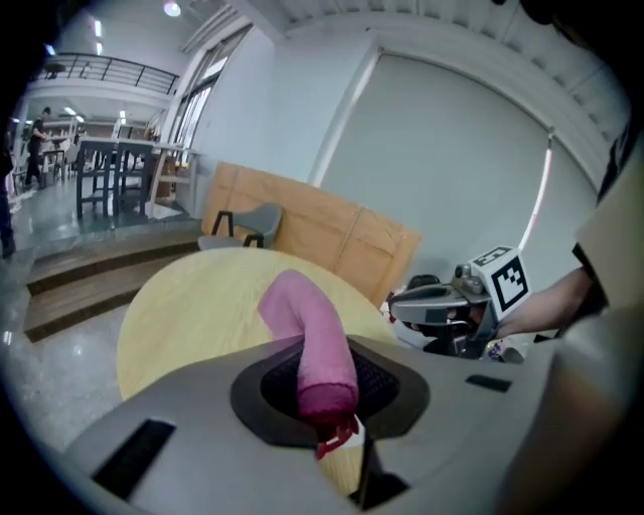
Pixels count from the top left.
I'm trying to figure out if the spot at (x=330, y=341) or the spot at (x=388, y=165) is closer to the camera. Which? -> The spot at (x=330, y=341), it seems.
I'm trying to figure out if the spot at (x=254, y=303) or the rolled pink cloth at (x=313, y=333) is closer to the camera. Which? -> The rolled pink cloth at (x=313, y=333), it seems.
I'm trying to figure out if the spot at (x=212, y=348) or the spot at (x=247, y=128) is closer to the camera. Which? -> The spot at (x=212, y=348), it seems.
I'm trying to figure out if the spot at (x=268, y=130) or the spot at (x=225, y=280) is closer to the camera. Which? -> The spot at (x=225, y=280), it seems.
